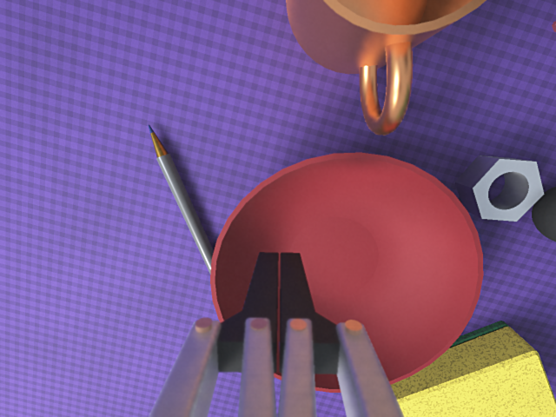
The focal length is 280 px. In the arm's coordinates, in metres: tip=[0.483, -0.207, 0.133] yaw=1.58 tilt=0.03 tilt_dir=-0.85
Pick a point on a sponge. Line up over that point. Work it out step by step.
Sponge: pixel (480, 380)
Where the gripper would land: (282, 216)
Offset right in the image ≈ 0.144 m
Offset up in the image ≈ -0.110 m
Image right, in the arm's axes = (cos(yaw), sin(yaw)) = (cos(1.58), sin(1.58)) = (-0.009, 1.000)
Image up, in the arm's axes = (-sin(yaw), cos(yaw)) = (-1.000, -0.009)
Move = offset right × image right + offset up × image up = 0.144 × (-0.009, 1.000) + (-0.110) × (-1.000, -0.009) = (0.109, 0.145) m
New position = tip + move = (0.483, -0.207) + (0.109, 0.145) = (0.592, -0.062) m
Length of the move = √(0.109² + 0.145²) = 0.181 m
Lined up already (within 0.02 m)? 0.181 ≥ 0.02, so no
